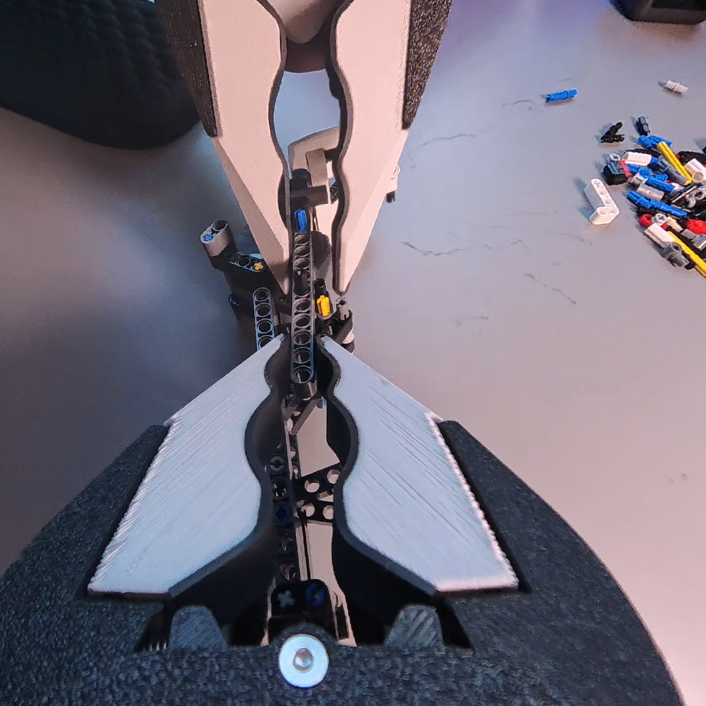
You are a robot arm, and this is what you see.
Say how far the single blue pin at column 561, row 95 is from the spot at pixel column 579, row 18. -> Looks like 5.0 inches.
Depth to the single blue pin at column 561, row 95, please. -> 14.2 inches, roughly.
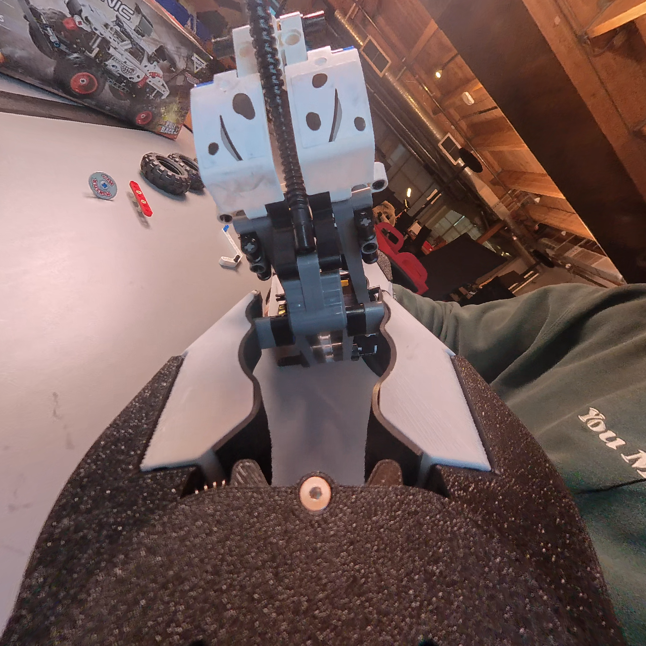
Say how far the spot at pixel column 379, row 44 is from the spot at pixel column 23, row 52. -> Looks like 265.2 inches.
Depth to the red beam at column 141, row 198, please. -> 11.2 inches, roughly.
